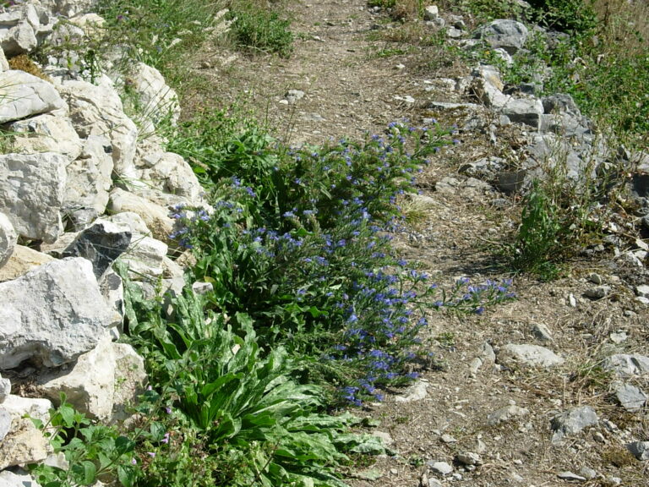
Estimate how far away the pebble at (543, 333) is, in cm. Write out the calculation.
Endpoints: (534, 323), (548, 341)
Physical span ≈ 5.2 cm
Span in pixels = √((548 − 534)² + (341 − 323)²) = 23 px
Focal length ≈ 1350 px
Depth = focal length × physical span ÷ span in pixels = 1350 × 5.2 ÷ 23 = 305.2 cm
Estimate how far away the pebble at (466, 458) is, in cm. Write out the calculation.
Endpoints: (455, 458), (481, 458)
Physical span ≈ 5.0 cm
Span in pixels = 481 − 455 = 26 px
Depth = focal length × physical span ÷ span in pixels = 1350 × 5.0 ÷ 26 = 259.6 cm
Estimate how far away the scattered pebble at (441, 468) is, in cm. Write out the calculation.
Endpoints: (430, 464), (452, 472)
Physical span ≈ 4.5 cm
Span in pixels = √((452 − 430)² + (472 − 464)²) = 23 px
Depth = focal length × physical span ÷ span in pixels = 1350 × 4.5 ÷ 23 = 264.1 cm
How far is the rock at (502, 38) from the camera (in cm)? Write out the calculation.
Endpoints: (481, 27), (525, 42)
Physical span ≈ 17.6 cm
Span in pixels = √((525 − 481)² + (42 − 27)²) = 46 px
Depth = focal length × physical span ÷ span in pixels = 1350 × 17.6 ÷ 46 = 516.5 cm
